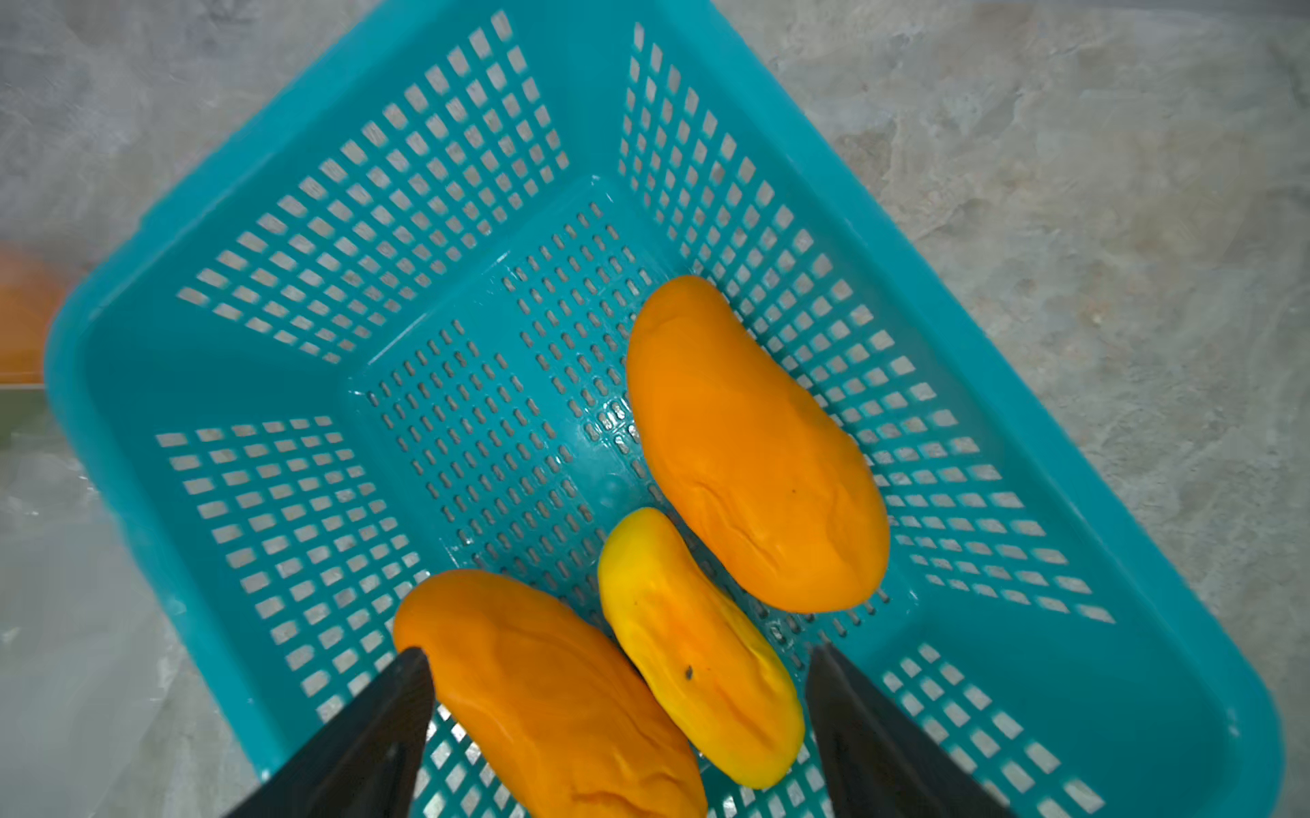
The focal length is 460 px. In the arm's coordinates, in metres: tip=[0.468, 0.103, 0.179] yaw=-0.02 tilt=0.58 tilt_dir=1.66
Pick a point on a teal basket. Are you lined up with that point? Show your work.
Teal basket: at (333, 370)
Going straight down, the gripper lands at: (647, 559)
Gap right in the image ≈ -0.176 m
Gap up in the image ≈ 0.089 m
Image right, in the arm's axes = (cos(yaw), sin(yaw)) = (cos(-0.02), sin(-0.02)) = (1.000, -0.020)
Image up, in the arm's axes = (-sin(yaw), cos(yaw)) = (0.020, 1.000)
Move = gap right × image right + gap up × image up = -0.176 × (1.000, -0.020) + 0.089 × (0.020, 1.000) = (-0.174, 0.093) m
New position = tip + move = (0.468, 0.103) + (-0.174, 0.093) = (0.294, 0.196) m
Length of the move = √((-0.174)² + 0.093²) = 0.197 m
Lined up (within 0.02 m)? 0.197 ≥ 0.02, so no
